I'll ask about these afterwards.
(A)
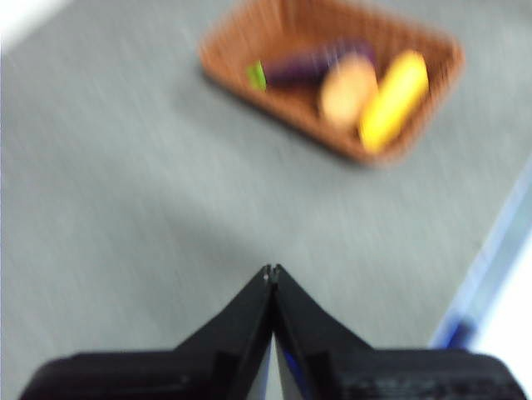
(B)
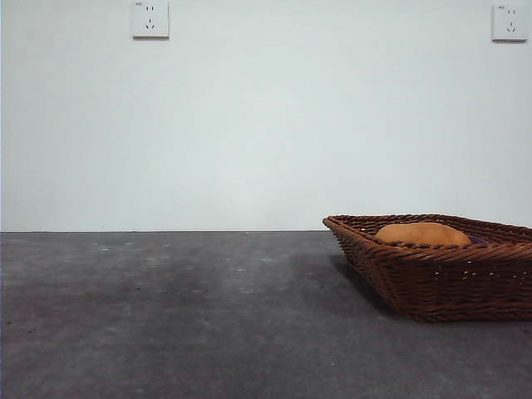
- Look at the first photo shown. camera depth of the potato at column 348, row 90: 45.0 cm.
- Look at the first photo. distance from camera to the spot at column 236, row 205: 45.8 cm.
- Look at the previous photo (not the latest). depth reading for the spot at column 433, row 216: 42.8 cm.
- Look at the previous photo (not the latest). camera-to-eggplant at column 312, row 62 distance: 49.4 cm.
